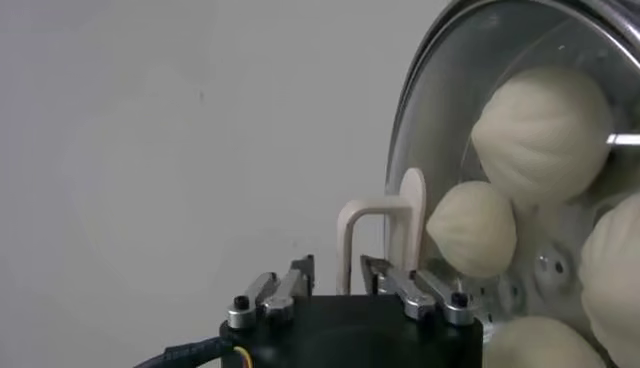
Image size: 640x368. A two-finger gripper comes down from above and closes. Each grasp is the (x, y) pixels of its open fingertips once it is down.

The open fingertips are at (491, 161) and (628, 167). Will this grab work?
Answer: Yes

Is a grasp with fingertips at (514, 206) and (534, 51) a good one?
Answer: Yes

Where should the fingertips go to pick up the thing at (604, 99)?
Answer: [[528, 211], [558, 52]]

